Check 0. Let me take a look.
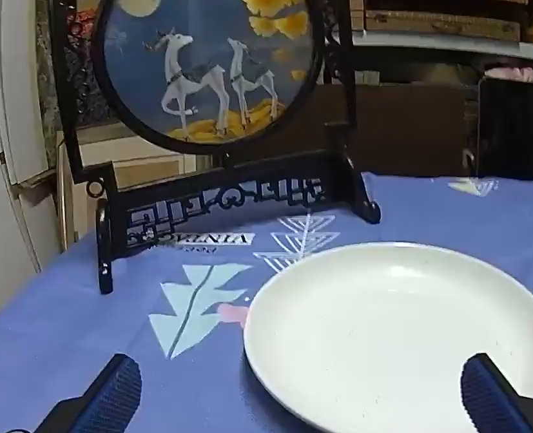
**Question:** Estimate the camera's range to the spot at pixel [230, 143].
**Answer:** Somewhere near 520 millimeters.

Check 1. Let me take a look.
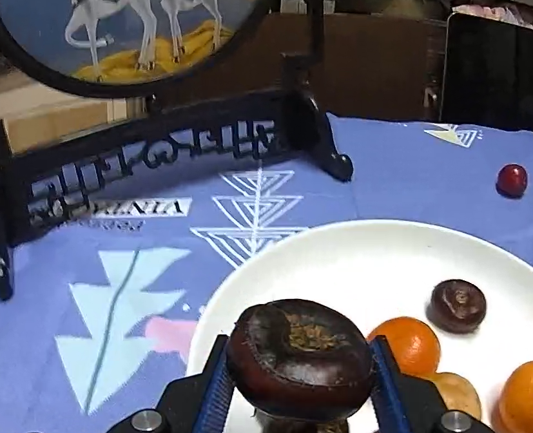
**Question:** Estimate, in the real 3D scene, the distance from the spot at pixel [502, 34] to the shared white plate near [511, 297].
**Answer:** Roughly 1014 millimeters.

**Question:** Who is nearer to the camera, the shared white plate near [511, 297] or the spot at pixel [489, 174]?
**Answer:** The shared white plate near [511, 297].

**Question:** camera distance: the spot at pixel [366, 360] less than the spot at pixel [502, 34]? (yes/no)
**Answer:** Yes

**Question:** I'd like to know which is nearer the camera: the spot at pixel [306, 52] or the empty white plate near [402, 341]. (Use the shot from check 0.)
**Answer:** Closer: the empty white plate near [402, 341]

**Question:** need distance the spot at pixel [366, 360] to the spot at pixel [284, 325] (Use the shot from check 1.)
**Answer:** It's about 25 millimeters.

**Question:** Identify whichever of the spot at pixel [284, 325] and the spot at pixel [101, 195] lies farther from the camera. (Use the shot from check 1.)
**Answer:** I'd go with the spot at pixel [101, 195].

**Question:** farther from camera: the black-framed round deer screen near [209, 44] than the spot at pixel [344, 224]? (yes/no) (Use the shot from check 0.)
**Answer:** No

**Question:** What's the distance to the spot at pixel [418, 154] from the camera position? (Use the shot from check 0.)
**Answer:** It's about 1205 millimeters away.

